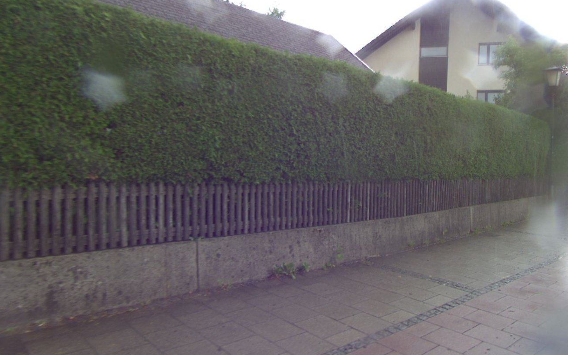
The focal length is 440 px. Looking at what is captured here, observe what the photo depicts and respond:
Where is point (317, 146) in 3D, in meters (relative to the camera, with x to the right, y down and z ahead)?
(0.43, -0.37, 5.44)

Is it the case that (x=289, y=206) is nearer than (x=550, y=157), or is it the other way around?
(x=289, y=206)

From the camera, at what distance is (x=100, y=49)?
376 centimetres

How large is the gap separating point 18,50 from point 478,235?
25.4 feet

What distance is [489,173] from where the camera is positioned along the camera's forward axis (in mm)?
9278

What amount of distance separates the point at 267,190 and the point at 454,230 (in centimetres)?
448

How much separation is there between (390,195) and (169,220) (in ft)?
11.8

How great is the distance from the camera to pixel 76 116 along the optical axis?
366 cm

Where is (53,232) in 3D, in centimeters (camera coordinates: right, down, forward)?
(-191, 44, 372)

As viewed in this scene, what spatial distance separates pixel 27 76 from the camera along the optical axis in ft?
11.3

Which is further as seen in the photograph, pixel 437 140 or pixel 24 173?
pixel 437 140

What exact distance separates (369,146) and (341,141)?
607mm

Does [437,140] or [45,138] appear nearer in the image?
[45,138]

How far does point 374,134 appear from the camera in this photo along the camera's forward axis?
6.19 meters

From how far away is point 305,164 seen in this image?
5358 mm

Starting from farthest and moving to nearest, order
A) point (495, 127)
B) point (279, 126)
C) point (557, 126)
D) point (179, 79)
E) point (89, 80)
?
point (557, 126) → point (495, 127) → point (279, 126) → point (179, 79) → point (89, 80)

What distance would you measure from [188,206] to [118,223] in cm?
68

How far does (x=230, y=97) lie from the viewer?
15.1ft

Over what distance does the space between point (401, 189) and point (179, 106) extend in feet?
13.1

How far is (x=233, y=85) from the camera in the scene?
15.1ft

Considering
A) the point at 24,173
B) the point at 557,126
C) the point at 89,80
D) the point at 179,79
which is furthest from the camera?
the point at 557,126

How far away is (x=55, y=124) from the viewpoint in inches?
141

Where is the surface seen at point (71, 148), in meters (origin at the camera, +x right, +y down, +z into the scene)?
(-1.75, -0.24, 3.68)
